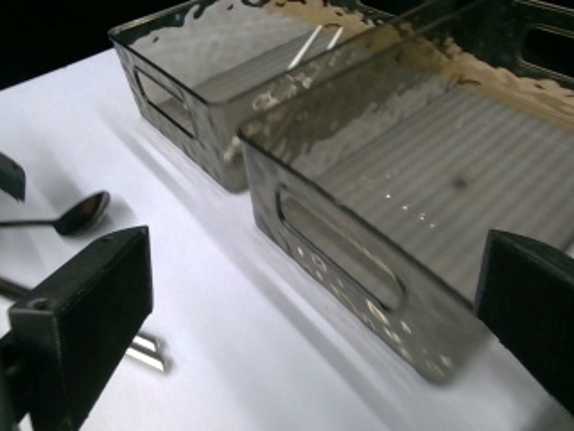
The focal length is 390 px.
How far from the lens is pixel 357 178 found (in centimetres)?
28.7

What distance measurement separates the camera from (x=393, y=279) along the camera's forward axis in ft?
0.541

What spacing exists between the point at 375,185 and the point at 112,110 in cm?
26.1

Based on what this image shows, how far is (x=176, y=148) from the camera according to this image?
325mm

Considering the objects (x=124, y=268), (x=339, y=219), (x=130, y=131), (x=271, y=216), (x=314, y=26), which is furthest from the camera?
(x=314, y=26)

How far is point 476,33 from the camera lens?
32.9cm

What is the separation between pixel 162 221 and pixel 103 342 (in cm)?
21.2

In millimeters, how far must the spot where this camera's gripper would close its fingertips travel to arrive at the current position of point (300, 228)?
106

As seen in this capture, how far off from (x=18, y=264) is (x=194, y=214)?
12.1 cm

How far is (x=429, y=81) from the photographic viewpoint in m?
0.324

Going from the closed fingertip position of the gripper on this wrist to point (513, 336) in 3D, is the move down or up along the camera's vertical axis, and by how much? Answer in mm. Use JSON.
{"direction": "down", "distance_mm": 19}

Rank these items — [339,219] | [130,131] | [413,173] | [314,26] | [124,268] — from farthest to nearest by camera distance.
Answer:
[314,26]
[130,131]
[413,173]
[339,219]
[124,268]

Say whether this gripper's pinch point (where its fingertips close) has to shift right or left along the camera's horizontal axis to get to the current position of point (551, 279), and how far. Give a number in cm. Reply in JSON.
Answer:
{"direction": "right", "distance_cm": 4.4}

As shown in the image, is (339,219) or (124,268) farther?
(339,219)

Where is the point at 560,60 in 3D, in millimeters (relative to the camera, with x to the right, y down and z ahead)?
(209, -119, 303)

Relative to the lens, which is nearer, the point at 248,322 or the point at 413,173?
the point at 248,322

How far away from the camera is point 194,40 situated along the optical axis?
35.8cm

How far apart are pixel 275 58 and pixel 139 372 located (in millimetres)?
332

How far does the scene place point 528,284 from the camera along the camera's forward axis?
0.079 meters

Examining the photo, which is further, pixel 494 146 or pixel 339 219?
pixel 494 146

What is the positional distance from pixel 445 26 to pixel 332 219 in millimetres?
206

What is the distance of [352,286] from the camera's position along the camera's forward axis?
0.198 meters

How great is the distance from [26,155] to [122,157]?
0.091 meters

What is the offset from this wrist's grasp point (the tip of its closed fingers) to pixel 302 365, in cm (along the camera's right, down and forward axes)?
(0.3, 7.0, 8.8)

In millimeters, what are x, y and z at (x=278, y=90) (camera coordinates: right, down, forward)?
(-5, -80, 250)

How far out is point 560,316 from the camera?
72 millimetres

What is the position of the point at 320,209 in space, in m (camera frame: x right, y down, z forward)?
(0.015, -0.003, 0.183)
